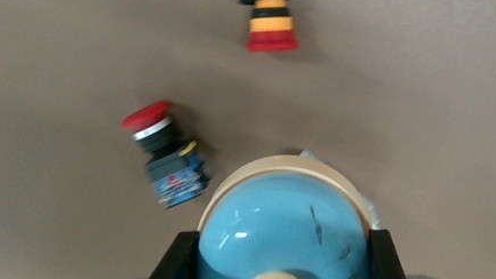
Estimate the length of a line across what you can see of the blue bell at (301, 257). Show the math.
True span ≈ 5.3 cm
Endpoints: (199, 244), (368, 267)
Span in pixels = √((368 − 199)² + (267 − 244)²) = 171 px
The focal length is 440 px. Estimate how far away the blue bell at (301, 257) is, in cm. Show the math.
Distance from the camera = focal length × true span ÷ span in pixels = 440 × 5.3 ÷ 171 = 13.6 cm
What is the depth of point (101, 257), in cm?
38.8
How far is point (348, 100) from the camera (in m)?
0.346
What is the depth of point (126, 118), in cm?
36.0
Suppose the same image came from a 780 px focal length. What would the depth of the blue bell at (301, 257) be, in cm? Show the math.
Distance from the camera = focal length × true span ÷ span in pixels = 780 × 5.3 ÷ 171 = 24.2 cm
